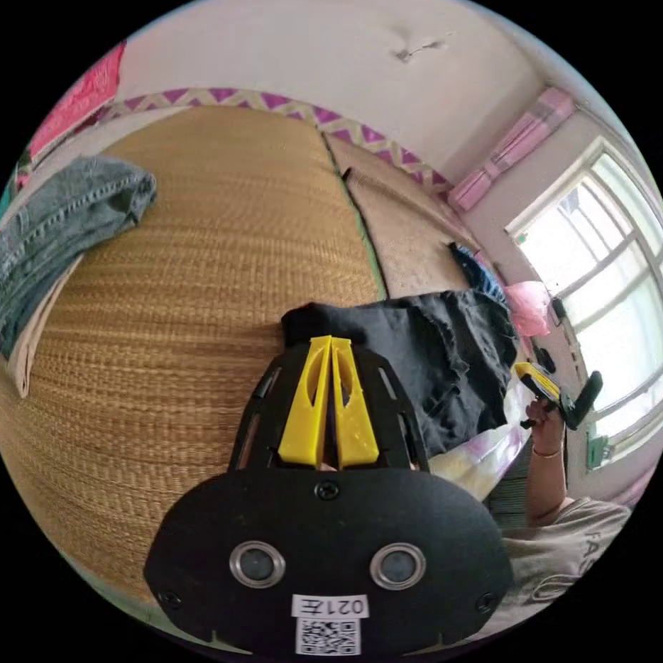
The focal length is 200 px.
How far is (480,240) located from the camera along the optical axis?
1593mm

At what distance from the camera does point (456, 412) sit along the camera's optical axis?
319 mm

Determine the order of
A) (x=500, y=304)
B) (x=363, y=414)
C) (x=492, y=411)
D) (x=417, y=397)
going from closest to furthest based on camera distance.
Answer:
(x=363, y=414), (x=417, y=397), (x=492, y=411), (x=500, y=304)

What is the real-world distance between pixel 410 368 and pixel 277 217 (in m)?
0.382

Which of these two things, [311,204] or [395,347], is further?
[311,204]

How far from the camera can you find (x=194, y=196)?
29.7cm

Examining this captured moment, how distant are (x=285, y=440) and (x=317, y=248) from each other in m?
0.360

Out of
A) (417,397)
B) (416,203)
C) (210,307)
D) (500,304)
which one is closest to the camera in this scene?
(210,307)

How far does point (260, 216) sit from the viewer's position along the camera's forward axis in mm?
343

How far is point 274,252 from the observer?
12.39 inches

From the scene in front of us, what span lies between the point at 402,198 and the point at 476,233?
1.537 meters

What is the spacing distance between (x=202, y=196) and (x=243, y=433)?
461 millimetres

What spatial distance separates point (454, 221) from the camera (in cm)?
145.2

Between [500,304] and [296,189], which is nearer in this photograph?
[296,189]

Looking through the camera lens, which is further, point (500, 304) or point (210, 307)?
point (500, 304)

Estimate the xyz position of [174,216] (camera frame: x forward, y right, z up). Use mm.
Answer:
(258, -284, 209)

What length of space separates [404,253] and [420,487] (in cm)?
61.0

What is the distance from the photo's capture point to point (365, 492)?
44 millimetres

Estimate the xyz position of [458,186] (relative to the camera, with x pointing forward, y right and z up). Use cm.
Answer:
(157.3, 136.9, 158.6)

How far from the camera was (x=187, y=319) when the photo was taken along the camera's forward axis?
21.1cm

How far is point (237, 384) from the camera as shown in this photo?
0.683 ft

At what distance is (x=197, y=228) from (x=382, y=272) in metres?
0.383

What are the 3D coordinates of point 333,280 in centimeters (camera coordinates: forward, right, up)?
(34.7, 0.5, 9.1)
